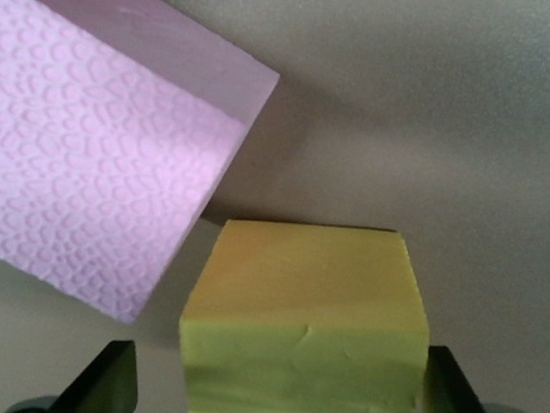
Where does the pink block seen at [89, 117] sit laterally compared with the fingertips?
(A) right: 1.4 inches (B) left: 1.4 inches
B
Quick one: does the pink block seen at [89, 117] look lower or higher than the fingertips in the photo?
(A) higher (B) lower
A
